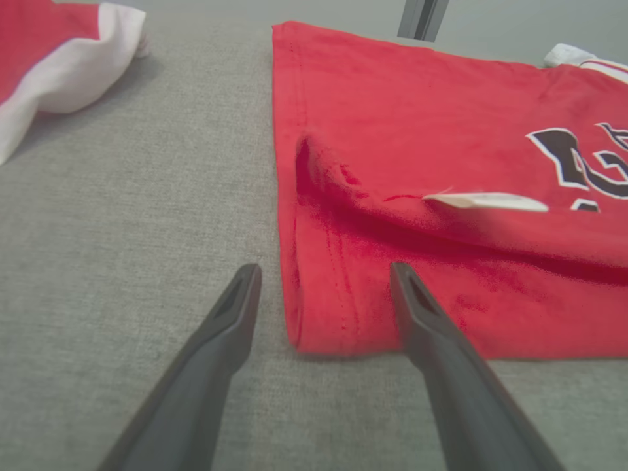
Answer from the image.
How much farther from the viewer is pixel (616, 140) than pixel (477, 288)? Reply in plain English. The extra depth of pixel (616, 140) over pixel (477, 288) is 7.7 centimetres.
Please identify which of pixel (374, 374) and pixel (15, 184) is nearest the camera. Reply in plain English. Comparing pixel (374, 374) with pixel (15, 184), the nearer to the camera is pixel (374, 374).
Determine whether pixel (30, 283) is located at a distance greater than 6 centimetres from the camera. Yep
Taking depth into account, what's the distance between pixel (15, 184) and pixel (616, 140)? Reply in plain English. Pixel (616, 140) lies at a distance from pixel (15, 184) of about 33.9 centimetres.
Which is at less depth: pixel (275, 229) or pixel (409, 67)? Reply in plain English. Of pixel (275, 229) and pixel (409, 67), the camera is closer to pixel (275, 229).
